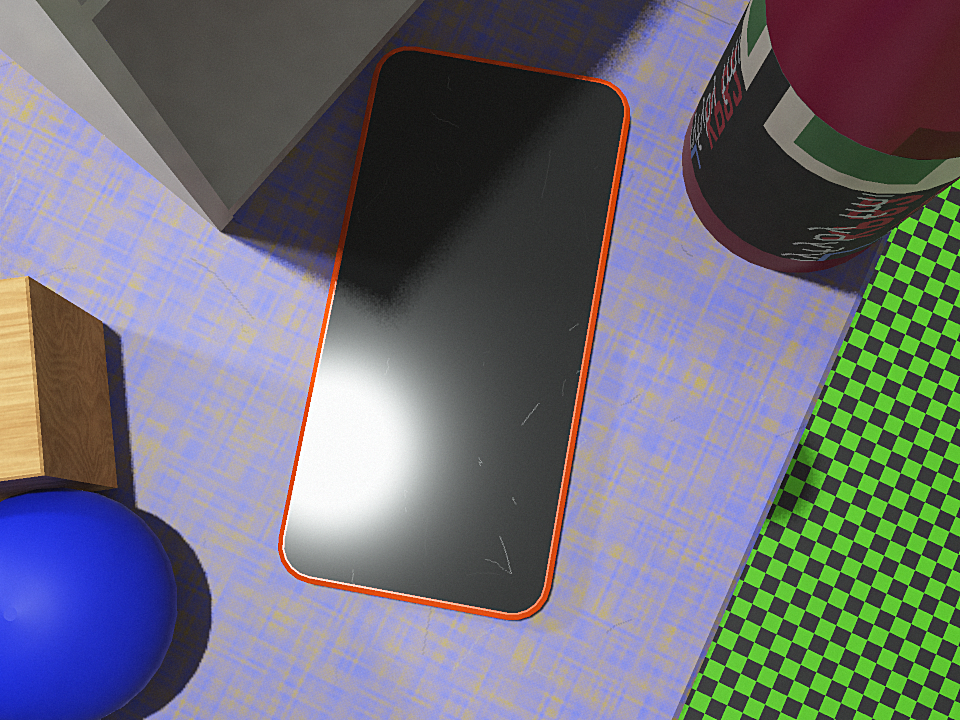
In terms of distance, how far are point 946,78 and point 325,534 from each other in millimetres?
197

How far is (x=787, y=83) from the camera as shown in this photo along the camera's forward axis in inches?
10.17

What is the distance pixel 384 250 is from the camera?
35.1 cm

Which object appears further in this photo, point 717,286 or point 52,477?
point 717,286

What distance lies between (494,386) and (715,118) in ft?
0.310

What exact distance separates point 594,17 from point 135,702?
9.41 inches

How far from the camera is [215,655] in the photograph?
0.342m

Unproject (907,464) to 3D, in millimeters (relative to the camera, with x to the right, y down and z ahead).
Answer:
(396, 97, 1140)

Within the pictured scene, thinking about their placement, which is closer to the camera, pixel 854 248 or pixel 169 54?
pixel 854 248

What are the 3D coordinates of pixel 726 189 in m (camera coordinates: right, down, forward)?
(0.066, -0.045, 0.327)

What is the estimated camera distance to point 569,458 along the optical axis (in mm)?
343

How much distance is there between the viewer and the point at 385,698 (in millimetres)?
340

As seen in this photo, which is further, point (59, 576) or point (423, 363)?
point (423, 363)

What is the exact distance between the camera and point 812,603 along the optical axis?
1120 millimetres

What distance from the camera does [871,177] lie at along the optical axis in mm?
270

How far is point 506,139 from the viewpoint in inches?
14.03

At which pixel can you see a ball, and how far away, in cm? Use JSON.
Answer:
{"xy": [79, 605], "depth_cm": 28.7}

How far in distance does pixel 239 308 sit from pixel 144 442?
4.7cm
